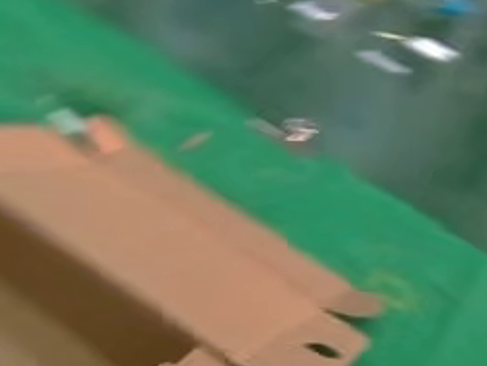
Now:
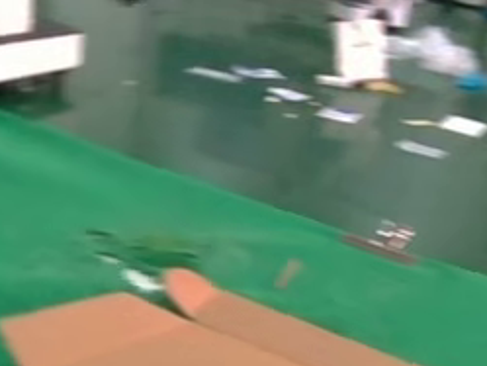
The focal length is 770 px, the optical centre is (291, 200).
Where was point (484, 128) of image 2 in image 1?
[452, 54]
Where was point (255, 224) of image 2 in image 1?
[180, 94]
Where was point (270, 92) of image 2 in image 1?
out of view
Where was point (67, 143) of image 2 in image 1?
out of view
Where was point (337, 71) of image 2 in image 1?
out of view
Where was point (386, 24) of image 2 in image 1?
out of view
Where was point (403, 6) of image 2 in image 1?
out of view
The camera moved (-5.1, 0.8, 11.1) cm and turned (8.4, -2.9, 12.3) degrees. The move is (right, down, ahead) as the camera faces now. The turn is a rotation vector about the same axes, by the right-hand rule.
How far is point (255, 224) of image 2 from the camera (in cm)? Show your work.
Same point in image 1: (180, 94)
Lens distortion: small
Without the rotation = (180, 94) rotated by (-8.4, 2.9, -12.3) degrees = (212, 229)
Shift in x = 212 - 255 = -43 px
Pixels from centre = 212 - 291 = -79 px
Depth = (focal length * move right - pixels from centre * move ahead) / shift = (770 * (-5.1) - (-79) * 11.1) / (-43) = (-3927 - (-876.9)) / (-43) = -3050.1 / (-43) = 70.9 cm
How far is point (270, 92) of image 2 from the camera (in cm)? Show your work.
Same point in image 1: out of view, so can't triangulate
Estimated depth ≈ 382.4 cm
